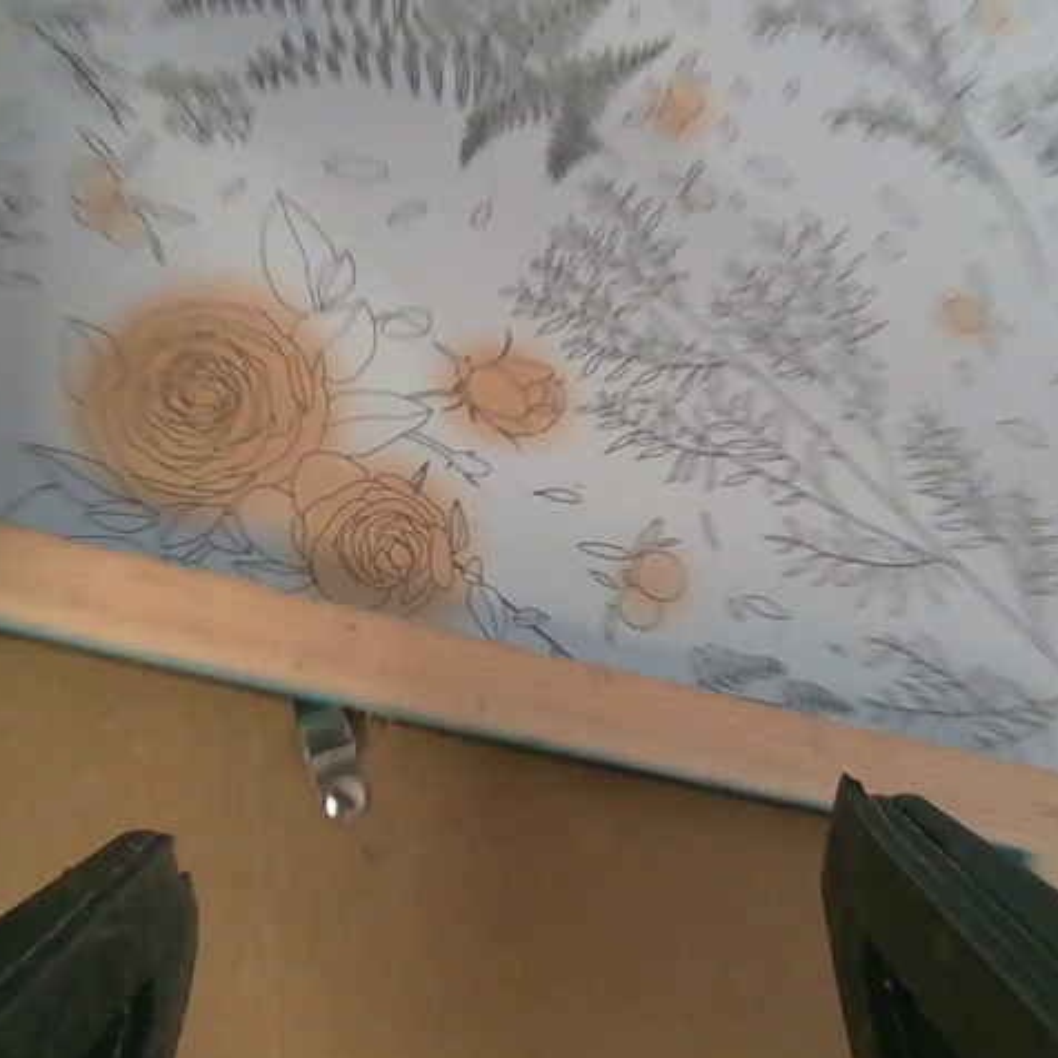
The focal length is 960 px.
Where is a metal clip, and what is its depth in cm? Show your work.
Location: (325, 732)
Endpoints: (319, 704), (348, 820)
Size in the image = sqrt((348 - 319)^2 + (820 - 704)^2) = 120 px
Real size: about 1.9 cm
Distance from the camera = focal length * real size / size in the image = 960 * 1.9 / 120 = 15.2 cm
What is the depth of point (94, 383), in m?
0.169
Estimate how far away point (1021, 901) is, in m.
0.067
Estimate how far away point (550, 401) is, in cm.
18.6
